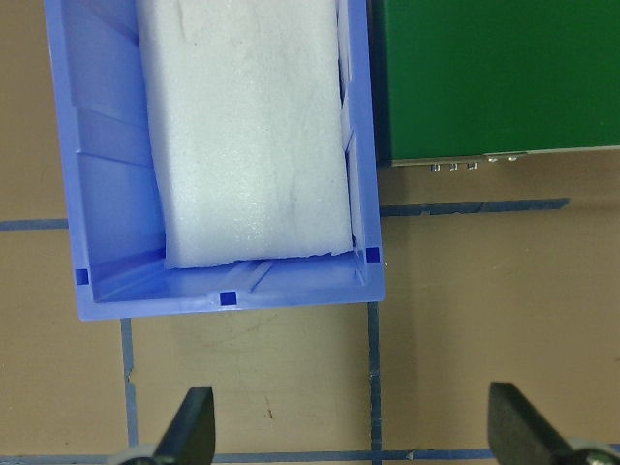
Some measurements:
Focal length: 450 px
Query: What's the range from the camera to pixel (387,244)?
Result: 0.431 m or so.
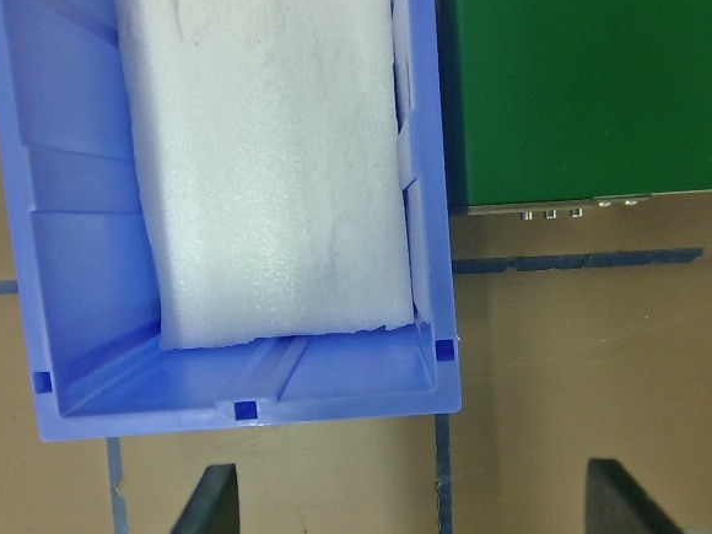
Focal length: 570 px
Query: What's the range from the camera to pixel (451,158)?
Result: 0.328 m or so.
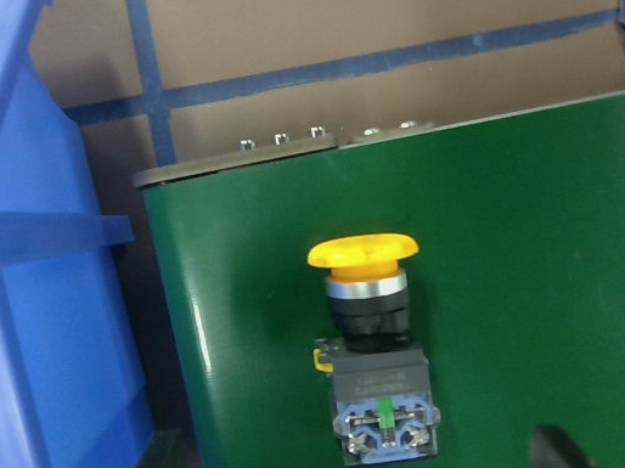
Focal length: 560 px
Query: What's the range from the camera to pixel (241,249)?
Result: 0.219 m or so.
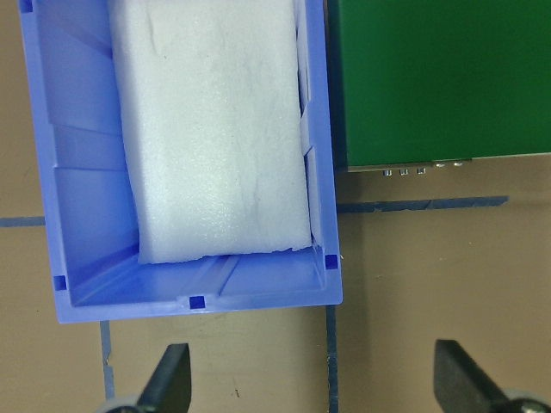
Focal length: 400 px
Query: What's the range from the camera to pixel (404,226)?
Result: 0.416 m or so.
